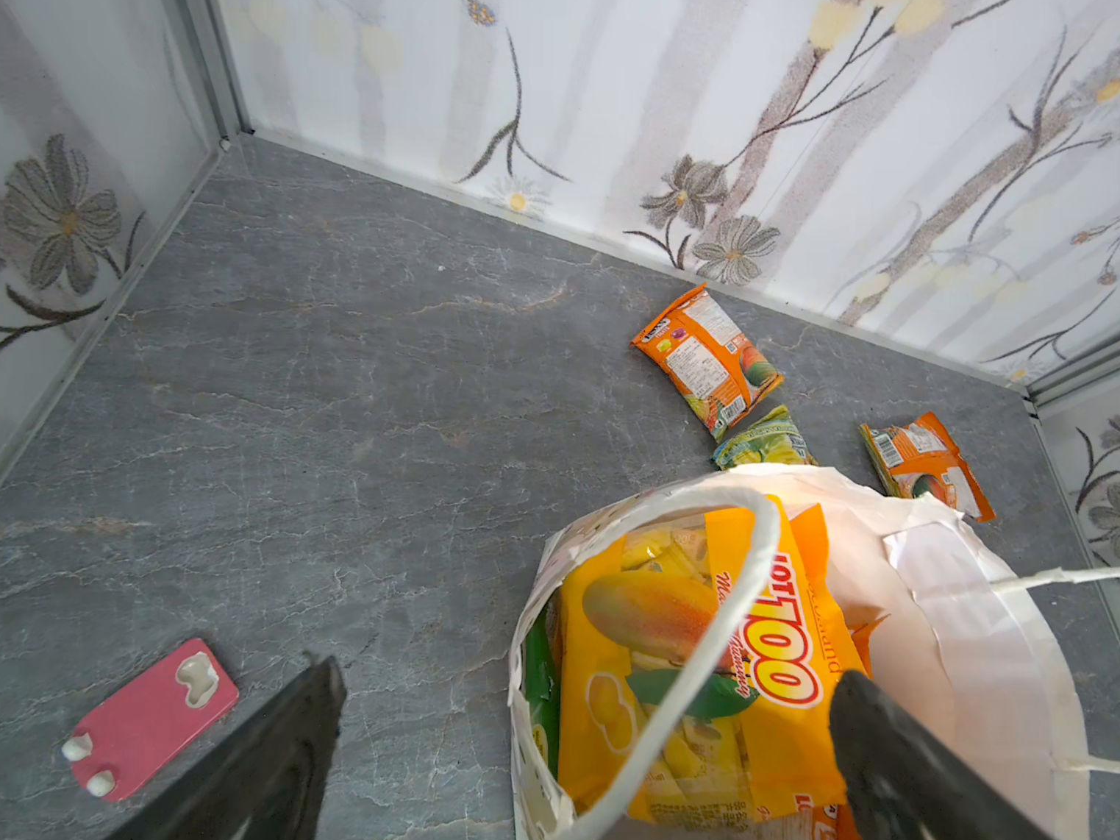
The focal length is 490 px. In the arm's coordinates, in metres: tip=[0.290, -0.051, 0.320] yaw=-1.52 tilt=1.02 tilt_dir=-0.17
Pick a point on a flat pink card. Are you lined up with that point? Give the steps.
Flat pink card: pixel (154, 718)
Spot straight below the gripper: (435, 704)
Offset right in the picture: about -0.164 m
Offset up in the picture: about -0.005 m
Picture right, in the arm's axes = (cos(yaw), sin(yaw)) = (cos(-1.52), sin(-1.52)) = (0.051, -0.999)
Picture up, in the arm's axes = (-sin(yaw), cos(yaw)) = (0.999, 0.051)
Move = offset right * picture right + offset up * picture up = -0.164 * (0.051, -0.999) + (-0.005) * (0.999, 0.051) = (-0.013, 0.164) m
Target = tip + move = (0.290, -0.051) + (-0.013, 0.164) = (0.277, 0.113) m
Length of the move = sqrt((-0.013)^2 + 0.164^2) = 0.165 m
Lined up (within 0.02 m)? 0.165 >= 0.02, so no
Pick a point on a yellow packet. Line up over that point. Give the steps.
Yellow packet: pixel (672, 661)
Spot straight below the gripper: (435, 704)
Offset right in the picture: about 0.102 m
Offset up in the picture: about 0.016 m
Picture right, in the arm's axes = (cos(yaw), sin(yaw)) = (cos(-1.52), sin(-1.52)) = (0.051, -0.999)
Picture up, in the arm's axes = (-sin(yaw), cos(yaw)) = (0.999, 0.051)
Move = offset right * picture right + offset up * picture up = 0.102 * (0.051, -0.999) + 0.016 * (0.999, 0.051) = (0.021, -0.101) m
Target = tip + move = (0.290, -0.051) + (0.021, -0.101) = (0.311, -0.152) m
Length of the move = sqrt(0.021^2 + (-0.101)^2) = 0.103 m
Lined up before the move (within 0.02 m)? 0.103 >= 0.02, so no
